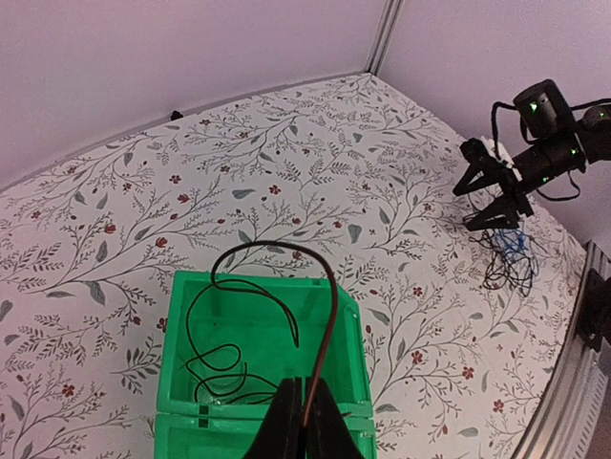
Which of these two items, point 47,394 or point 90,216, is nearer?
point 47,394

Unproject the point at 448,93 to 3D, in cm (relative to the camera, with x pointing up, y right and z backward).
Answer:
(32.8, 36.3, -71.3)

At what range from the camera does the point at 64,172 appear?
0.399 meters

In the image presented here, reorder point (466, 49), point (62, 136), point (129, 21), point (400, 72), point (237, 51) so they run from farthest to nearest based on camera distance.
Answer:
point (400, 72)
point (466, 49)
point (237, 51)
point (62, 136)
point (129, 21)

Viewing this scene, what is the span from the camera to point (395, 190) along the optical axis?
504 mm

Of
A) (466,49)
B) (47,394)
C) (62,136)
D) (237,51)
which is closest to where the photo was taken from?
(47,394)

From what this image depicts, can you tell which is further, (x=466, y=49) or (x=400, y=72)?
(x=400, y=72)

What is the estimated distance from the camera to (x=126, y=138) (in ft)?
1.533

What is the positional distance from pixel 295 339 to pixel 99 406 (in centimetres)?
21.2

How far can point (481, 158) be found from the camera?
361 millimetres

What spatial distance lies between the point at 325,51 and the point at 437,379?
0.693 m

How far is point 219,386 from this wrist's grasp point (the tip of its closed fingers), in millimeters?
228

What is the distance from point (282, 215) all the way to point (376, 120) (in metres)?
0.339

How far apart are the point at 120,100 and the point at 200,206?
0.246 meters

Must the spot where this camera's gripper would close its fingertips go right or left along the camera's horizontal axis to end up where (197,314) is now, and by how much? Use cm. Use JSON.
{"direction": "left", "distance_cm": 10.4}

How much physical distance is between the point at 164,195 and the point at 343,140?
0.319 m

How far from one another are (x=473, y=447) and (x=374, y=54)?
0.890 meters

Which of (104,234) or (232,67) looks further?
(232,67)

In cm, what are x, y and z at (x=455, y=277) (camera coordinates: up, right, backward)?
(-7.3, 21.4, -41.6)

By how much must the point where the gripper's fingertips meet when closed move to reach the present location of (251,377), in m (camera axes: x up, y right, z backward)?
(-0.095, -0.050, -0.196)

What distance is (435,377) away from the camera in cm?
32.2

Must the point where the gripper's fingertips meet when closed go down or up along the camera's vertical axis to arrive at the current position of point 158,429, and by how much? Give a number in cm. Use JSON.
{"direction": "down", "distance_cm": 9.2}

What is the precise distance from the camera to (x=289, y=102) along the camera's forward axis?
61.2 centimetres

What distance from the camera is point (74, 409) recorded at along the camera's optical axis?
8.92 inches

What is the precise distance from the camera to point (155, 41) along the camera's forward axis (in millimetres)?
420

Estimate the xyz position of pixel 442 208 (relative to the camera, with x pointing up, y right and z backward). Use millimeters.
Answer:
(26, 230, -501)

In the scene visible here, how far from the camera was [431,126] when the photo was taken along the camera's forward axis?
0.673 m
